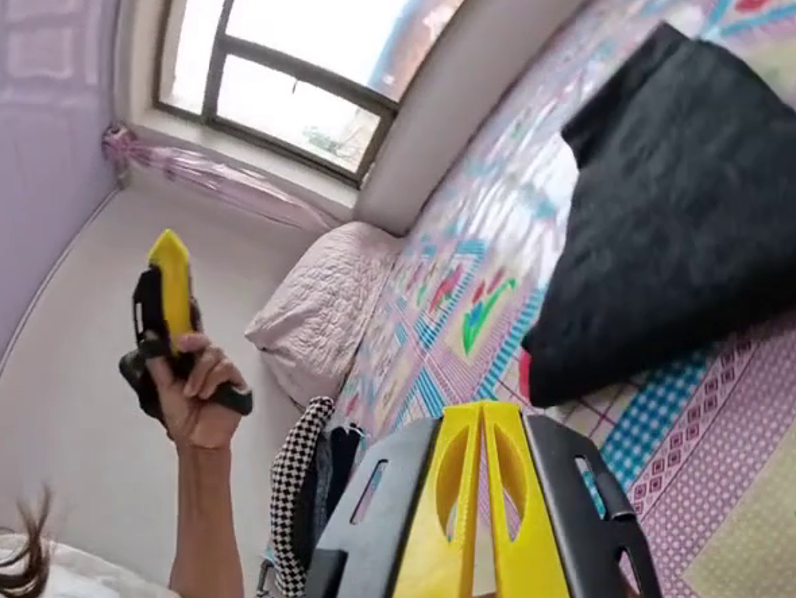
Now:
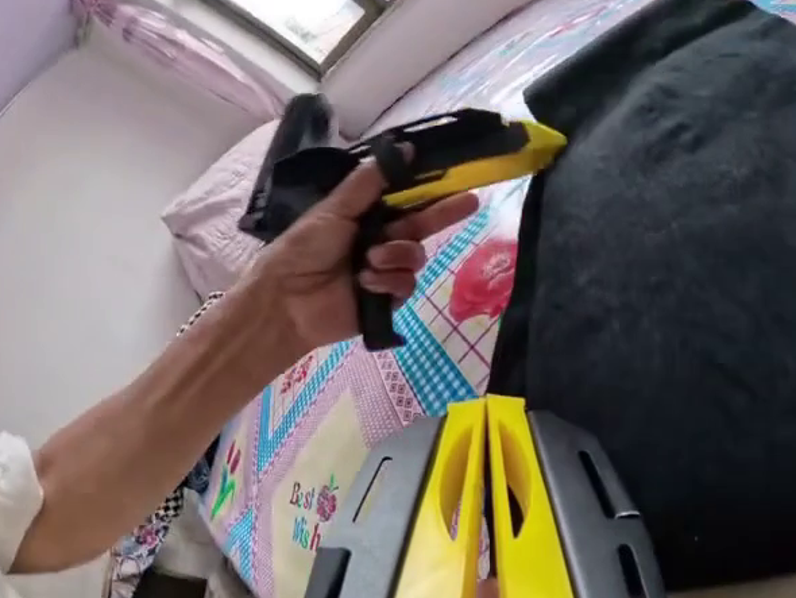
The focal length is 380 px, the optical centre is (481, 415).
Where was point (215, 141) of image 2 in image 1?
[278, 257]
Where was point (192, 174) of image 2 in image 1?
[265, 294]
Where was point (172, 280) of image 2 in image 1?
[266, 392]
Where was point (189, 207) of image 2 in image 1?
[270, 323]
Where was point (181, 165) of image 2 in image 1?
[254, 287]
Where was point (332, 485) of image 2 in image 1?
hidden
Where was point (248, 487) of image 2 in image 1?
hidden
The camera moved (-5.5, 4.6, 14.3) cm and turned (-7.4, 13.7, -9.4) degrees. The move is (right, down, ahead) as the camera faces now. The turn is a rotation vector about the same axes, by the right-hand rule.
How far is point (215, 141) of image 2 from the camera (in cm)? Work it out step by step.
Same point in image 1: (278, 257)
Lens distortion: too large to triangulate
Depth by eye ≈ 156.6 cm
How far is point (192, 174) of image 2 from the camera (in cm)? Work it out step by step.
Same point in image 1: (265, 294)
Lens distortion: too large to triangulate
Depth by eye ≈ 154.5 cm
